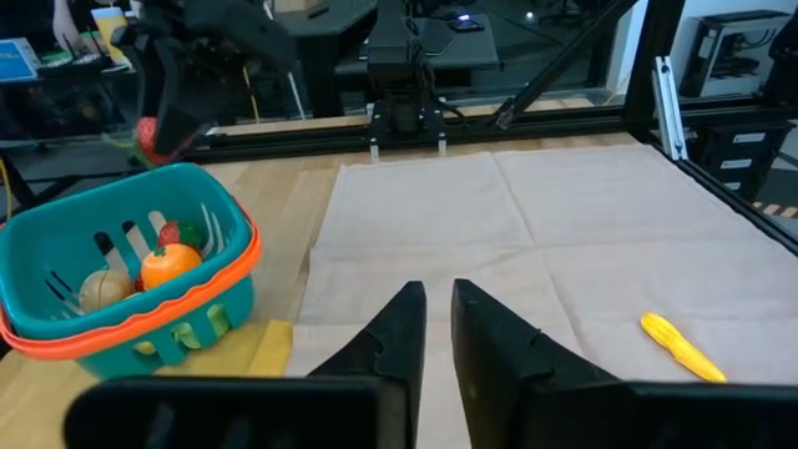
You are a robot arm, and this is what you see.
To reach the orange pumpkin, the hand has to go left.
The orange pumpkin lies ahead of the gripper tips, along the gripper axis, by 24 cm.
